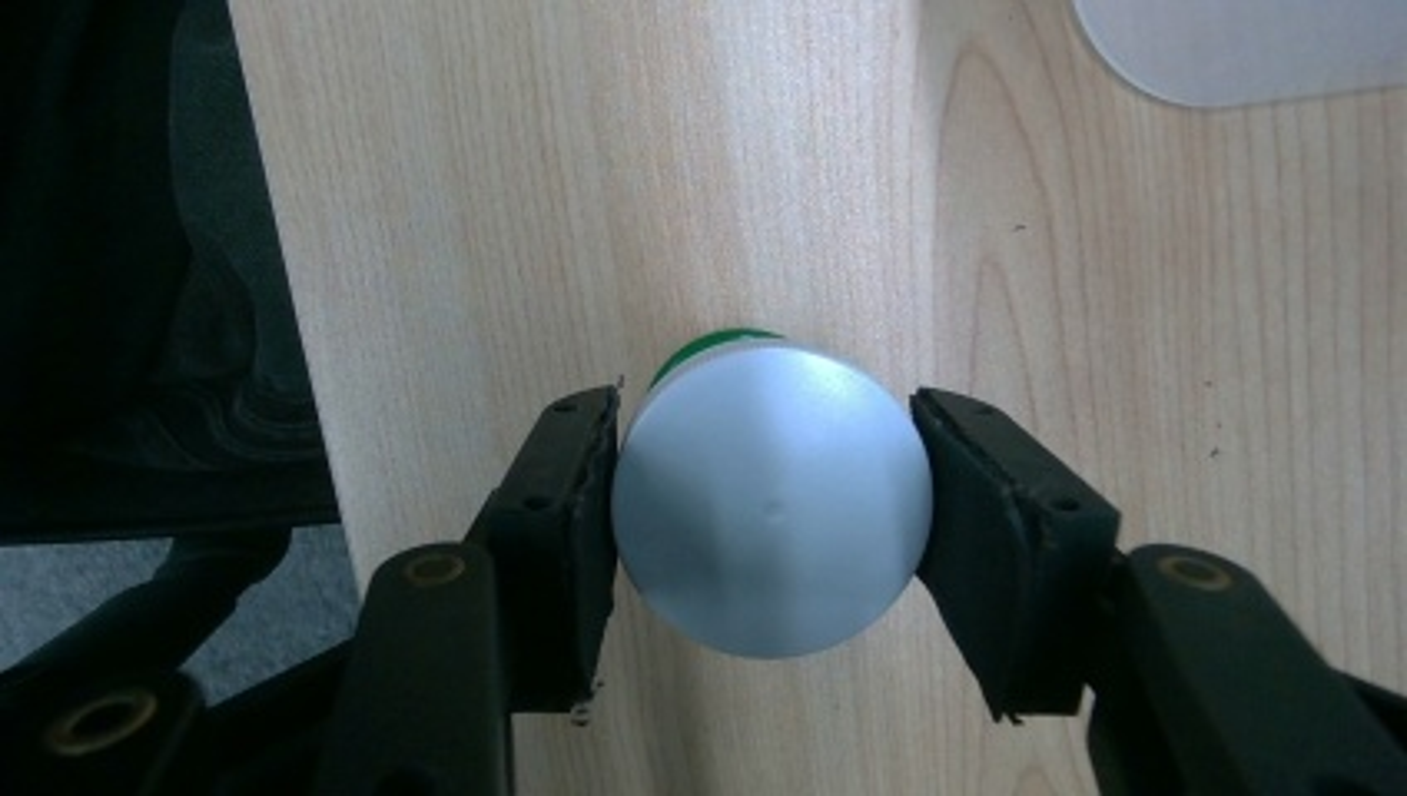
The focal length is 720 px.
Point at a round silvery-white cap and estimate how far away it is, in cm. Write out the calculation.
Pixel: (764, 499)
Edge pixels: (773, 339), (773, 658)
Span in the image = 658 - 339 = 319 px
True span ≈ 3.9 cm
Distance from the camera = focal length · true span / span in the image = 720 · 3.9 / 319 = 8.8 cm
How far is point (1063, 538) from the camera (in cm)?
6.9
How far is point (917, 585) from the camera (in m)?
0.15
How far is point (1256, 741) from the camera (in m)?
0.05
